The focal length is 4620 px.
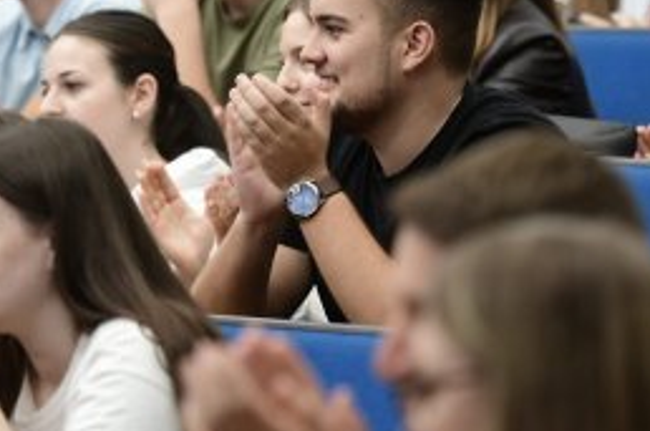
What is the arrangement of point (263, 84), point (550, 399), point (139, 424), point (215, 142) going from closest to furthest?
point (550, 399) → point (139, 424) → point (263, 84) → point (215, 142)

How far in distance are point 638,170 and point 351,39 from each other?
0.53 meters

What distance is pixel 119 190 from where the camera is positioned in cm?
608

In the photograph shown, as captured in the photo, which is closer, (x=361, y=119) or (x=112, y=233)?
(x=112, y=233)

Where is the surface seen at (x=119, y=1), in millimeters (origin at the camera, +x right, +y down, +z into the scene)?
(-468, -489, 10535)

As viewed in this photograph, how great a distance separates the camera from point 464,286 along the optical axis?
3603 mm

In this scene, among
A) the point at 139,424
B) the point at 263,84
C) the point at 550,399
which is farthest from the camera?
the point at 263,84

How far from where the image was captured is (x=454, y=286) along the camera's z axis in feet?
11.9

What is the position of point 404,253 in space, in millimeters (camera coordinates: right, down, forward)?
(71, 34, 4123)

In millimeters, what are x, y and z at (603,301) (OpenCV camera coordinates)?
(215, 66, 3563)

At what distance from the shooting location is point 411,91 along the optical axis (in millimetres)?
7433

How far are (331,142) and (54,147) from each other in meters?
1.77

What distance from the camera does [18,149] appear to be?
607 cm

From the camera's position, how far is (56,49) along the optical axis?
8.60m

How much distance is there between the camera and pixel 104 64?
8.46 m

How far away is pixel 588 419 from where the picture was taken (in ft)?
11.7

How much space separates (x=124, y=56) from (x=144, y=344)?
2.63m

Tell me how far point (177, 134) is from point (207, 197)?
0.76m

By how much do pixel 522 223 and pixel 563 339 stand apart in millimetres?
228

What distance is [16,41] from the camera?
10756mm

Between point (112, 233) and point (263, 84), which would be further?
point (263, 84)

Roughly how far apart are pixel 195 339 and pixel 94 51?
2.56 metres
